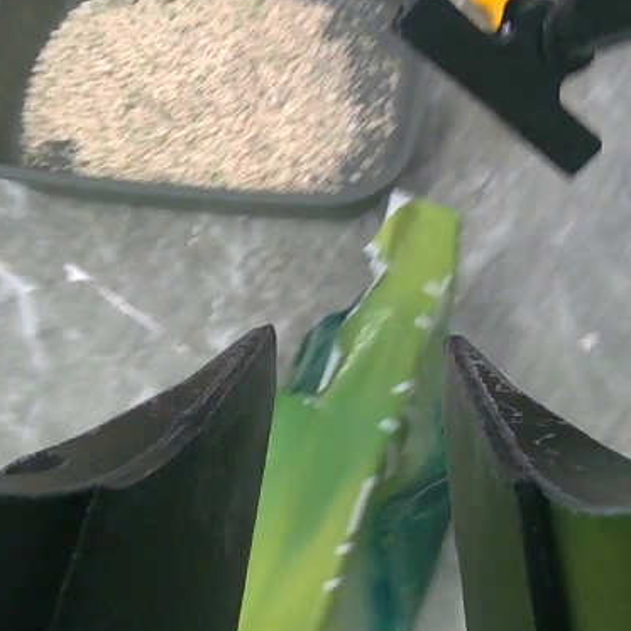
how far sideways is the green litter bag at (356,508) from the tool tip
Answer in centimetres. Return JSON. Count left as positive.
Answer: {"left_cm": 0.5}
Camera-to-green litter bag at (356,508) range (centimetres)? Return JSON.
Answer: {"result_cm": 25.2}
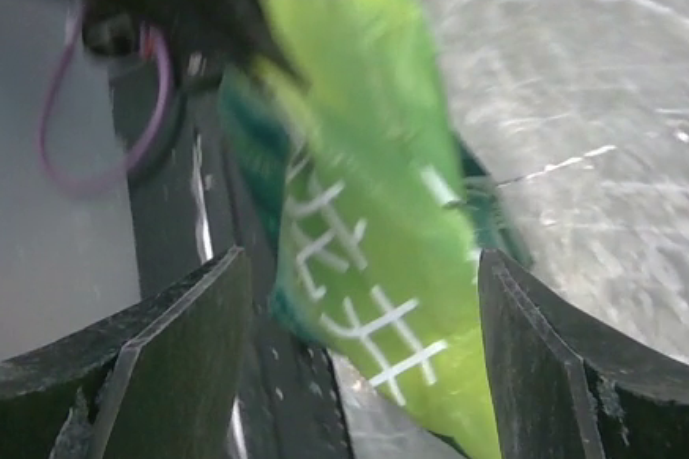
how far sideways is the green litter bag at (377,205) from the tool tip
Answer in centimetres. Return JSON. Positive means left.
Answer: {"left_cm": -0.3}
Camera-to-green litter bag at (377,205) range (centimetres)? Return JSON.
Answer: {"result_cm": 21.4}
